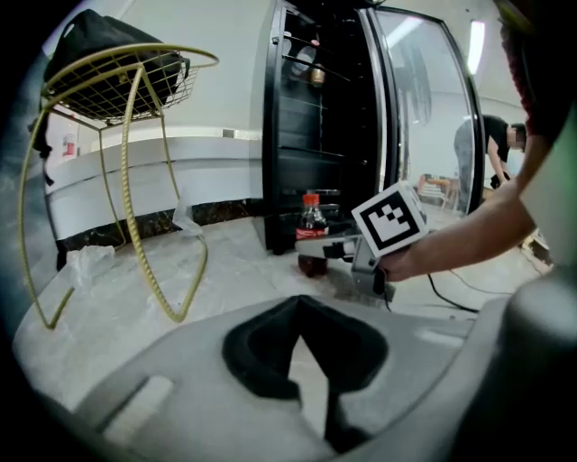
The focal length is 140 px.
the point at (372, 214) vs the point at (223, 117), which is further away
The point at (223, 117)
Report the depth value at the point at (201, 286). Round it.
23 cm
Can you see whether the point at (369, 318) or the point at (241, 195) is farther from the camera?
The point at (241, 195)
